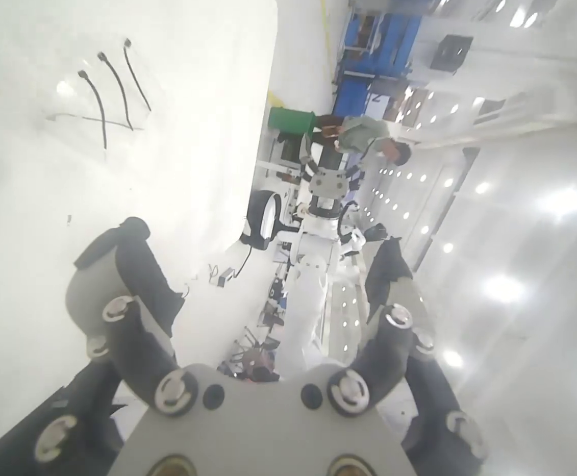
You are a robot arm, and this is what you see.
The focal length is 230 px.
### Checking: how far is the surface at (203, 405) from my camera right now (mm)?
55 millimetres, roughly.

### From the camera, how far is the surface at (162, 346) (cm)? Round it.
The camera is 7 centimetres from the surface at (162, 346).

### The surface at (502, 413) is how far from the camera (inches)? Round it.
142 inches.

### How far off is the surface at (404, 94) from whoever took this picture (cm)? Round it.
I'd say 550 centimetres.

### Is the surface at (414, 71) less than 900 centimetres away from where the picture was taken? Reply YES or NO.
YES

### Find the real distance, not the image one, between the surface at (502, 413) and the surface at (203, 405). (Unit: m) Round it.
Straight line: 5.28 metres.

